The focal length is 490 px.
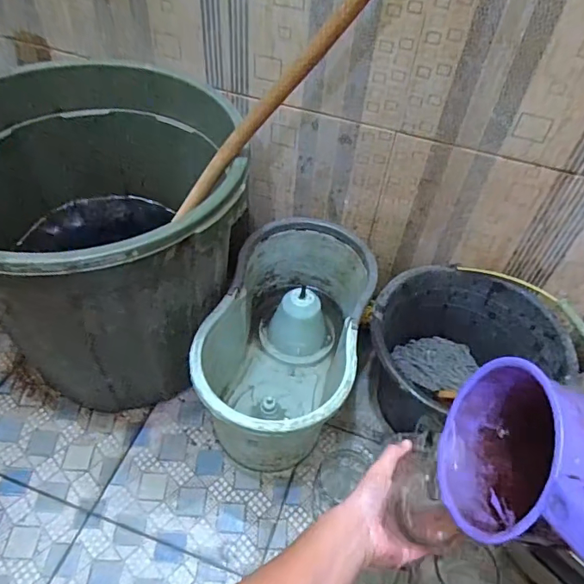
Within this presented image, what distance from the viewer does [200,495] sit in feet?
2.326

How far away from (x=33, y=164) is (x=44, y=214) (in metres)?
0.089

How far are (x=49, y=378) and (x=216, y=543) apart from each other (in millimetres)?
357

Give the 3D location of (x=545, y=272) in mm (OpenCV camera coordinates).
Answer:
(388, -30, 746)

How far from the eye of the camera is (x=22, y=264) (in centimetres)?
44.9

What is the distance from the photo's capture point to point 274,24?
0.604 meters

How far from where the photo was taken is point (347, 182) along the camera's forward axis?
0.746 metres

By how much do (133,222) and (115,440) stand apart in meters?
0.383

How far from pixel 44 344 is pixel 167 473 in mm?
258

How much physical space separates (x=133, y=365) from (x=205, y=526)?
24.8 cm

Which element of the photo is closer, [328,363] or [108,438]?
[108,438]

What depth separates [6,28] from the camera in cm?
72.8

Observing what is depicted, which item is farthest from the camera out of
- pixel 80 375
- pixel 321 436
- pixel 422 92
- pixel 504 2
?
pixel 321 436

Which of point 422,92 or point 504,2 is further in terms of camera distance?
point 422,92

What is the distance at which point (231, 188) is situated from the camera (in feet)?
1.796

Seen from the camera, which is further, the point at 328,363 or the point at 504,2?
the point at 328,363

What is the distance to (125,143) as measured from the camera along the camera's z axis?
78.5 centimetres

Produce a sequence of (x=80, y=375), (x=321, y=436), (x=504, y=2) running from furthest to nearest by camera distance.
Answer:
1. (x=321, y=436)
2. (x=80, y=375)
3. (x=504, y=2)

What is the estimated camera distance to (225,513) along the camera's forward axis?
0.699m

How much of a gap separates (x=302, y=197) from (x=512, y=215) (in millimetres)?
317

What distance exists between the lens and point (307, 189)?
0.779 meters

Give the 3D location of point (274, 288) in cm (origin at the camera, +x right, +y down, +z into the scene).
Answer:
(-3.2, -0.5, 88.5)

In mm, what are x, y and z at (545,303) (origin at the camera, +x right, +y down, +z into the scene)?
(396, 18, 761)
